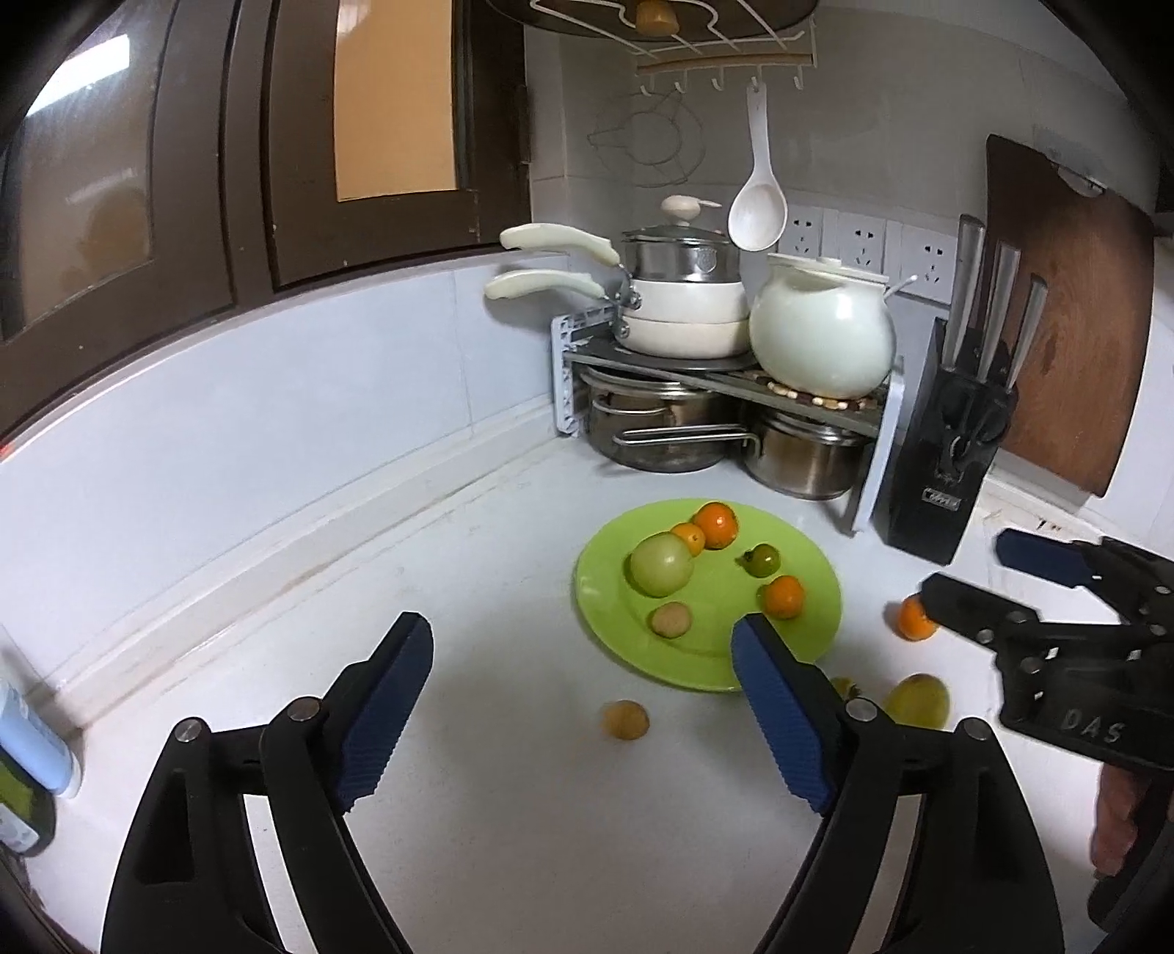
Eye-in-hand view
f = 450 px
Side to side, the width of the green tomato at (658, 564) is about 5.0cm.
The orange at (715, 518) lies at roughly 38.7cm from the camera.
The pot rack at (580, 336) sits 55.0cm from the camera.
